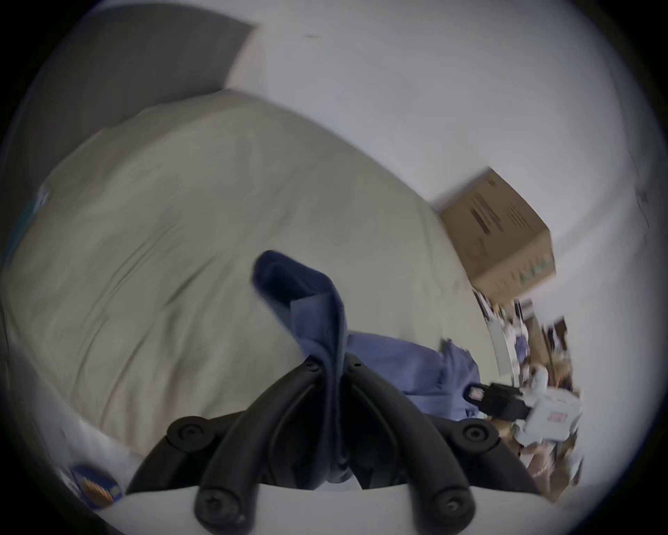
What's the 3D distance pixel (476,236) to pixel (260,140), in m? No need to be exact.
1.08 m.
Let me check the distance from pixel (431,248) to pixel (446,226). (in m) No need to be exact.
0.54 m.
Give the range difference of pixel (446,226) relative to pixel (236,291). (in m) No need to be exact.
0.87 m.
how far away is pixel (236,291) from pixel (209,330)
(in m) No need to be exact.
0.06 m.
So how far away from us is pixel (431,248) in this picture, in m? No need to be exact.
0.72 m.
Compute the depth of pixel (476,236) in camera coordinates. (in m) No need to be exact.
0.88 m.
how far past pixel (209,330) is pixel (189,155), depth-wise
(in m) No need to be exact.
0.11 m.
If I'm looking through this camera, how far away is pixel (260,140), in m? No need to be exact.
0.48 m.
